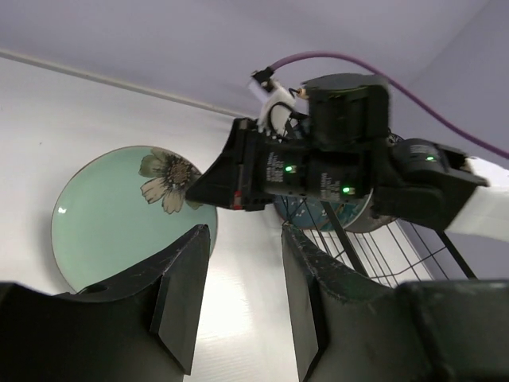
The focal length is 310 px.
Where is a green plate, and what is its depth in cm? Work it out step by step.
Location: (122, 210)
Edge pixels: (52, 233), (183, 195)
Size in pixels = √((183 − 52)² + (233 − 195)²) = 136 px
Actual size ≈ 14.7 cm
Distance from the camera = focal length × actual size ÷ size in pixels = 310 × 14.7 ÷ 136 = 33.5 cm
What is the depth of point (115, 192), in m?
0.35
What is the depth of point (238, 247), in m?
0.52
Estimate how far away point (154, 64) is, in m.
0.66
